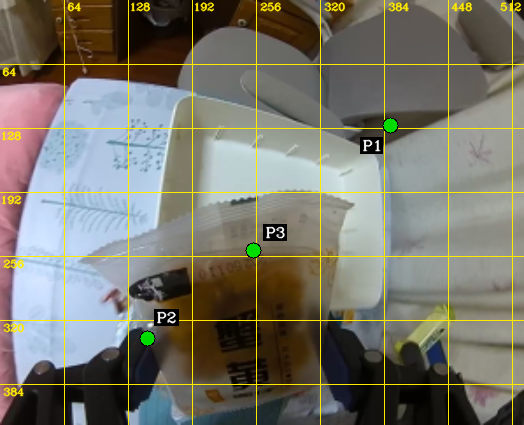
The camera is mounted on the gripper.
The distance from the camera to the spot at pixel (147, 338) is 9 centimetres.
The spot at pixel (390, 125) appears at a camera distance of 54 centimetres.
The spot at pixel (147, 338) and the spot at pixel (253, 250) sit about 6 centimetres from each other.
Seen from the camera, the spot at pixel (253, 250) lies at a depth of 9 centimetres.
